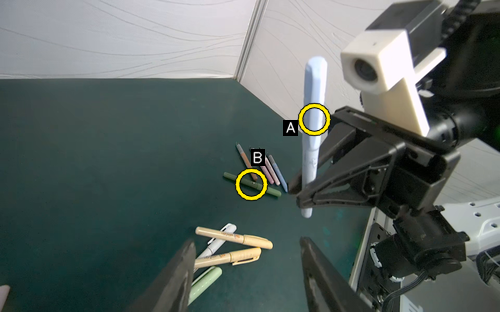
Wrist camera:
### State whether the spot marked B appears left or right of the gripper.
Looks like right.

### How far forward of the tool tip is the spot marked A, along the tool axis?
Roughly 0.047 m.

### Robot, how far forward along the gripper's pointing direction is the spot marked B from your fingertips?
Looks like 0.258 m.

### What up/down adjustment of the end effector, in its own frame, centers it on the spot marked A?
Roughly 0.053 m up.

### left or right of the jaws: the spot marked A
The spot marked A? right.

